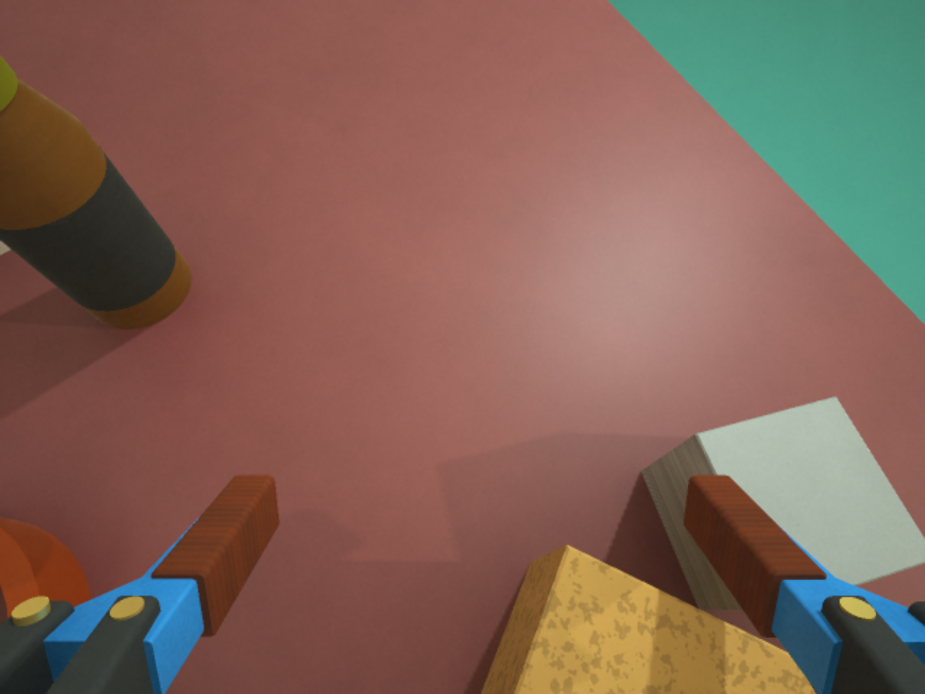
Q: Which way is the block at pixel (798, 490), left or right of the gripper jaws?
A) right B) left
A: A
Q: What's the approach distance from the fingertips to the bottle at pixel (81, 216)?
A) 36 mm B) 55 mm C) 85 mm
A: B
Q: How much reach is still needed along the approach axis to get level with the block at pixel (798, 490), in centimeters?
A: 1.6 cm
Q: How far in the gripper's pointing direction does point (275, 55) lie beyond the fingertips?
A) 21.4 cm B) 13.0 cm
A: A
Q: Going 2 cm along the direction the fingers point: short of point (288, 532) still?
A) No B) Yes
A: B
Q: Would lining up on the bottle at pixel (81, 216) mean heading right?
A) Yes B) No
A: B
